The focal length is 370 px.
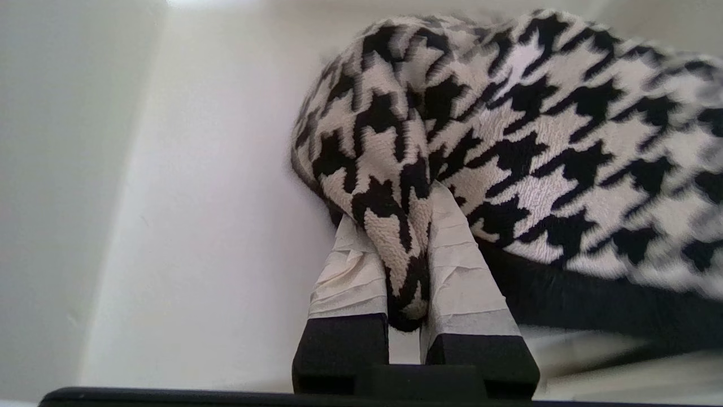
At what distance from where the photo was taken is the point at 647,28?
0.62 meters

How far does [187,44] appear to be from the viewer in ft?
1.51

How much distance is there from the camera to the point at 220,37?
47.6 cm

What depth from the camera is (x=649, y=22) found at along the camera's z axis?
620 mm

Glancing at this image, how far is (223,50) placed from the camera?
465 mm
